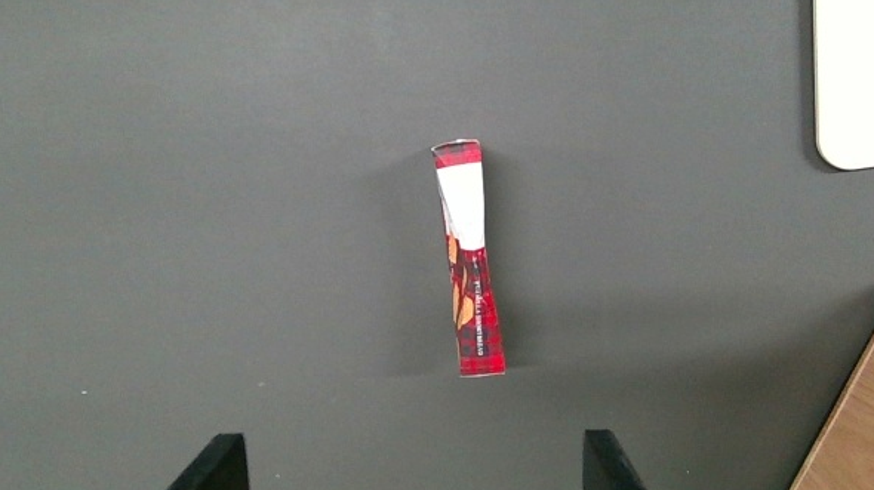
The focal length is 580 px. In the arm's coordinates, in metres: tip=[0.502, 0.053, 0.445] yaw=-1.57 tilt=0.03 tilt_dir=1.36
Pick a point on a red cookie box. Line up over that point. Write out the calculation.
Red cookie box: pixel (471, 261)
Going straight down, the gripper lands at: (450, 249)
Offset right in the picture ≈ 0.019 m
Offset up in the picture ≈ -0.009 m
Picture right, in the arm's axes = (cos(yaw), sin(yaw)) = (cos(-1.57), sin(-1.57)) = (0.001, -1.000)
Picture up, in the arm's axes = (-sin(yaw), cos(yaw)) = (1.000, 0.001)
Move = offset right × picture right + offset up × picture up = 0.019 × (0.001, -1.000) + (-0.009) × (1.000, 0.001) = (-0.009, -0.019) m
Goal = tip + move = (0.502, 0.053) + (-0.009, -0.019) = (0.493, 0.034) m
Distance to move = √((-0.009)² + (-0.019)²) = 0.021 m
Lined up to begin with (within 0.02 m)? 0.021 ≥ 0.02, so no
